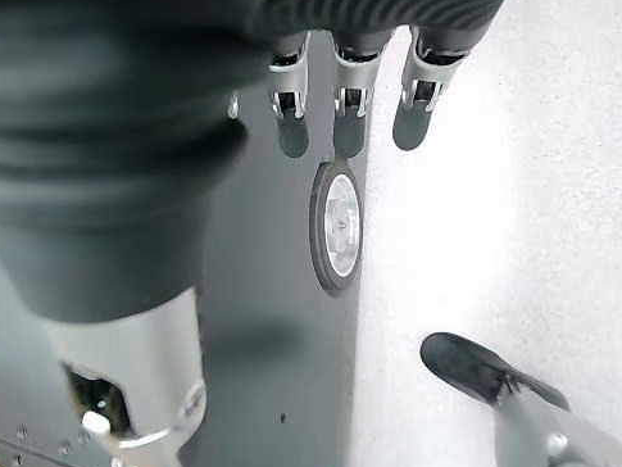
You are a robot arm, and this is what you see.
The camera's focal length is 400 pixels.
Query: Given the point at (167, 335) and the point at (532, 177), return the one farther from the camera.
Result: The farther one is the point at (532, 177).
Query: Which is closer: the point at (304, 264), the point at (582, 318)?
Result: Should be the point at (304, 264).
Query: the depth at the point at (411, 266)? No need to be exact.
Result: About 62 cm.
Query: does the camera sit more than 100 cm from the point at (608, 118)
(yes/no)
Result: no
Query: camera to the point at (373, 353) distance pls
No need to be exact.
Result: Around 61 cm.
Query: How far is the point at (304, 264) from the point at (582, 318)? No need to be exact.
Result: Somewhere around 37 cm.
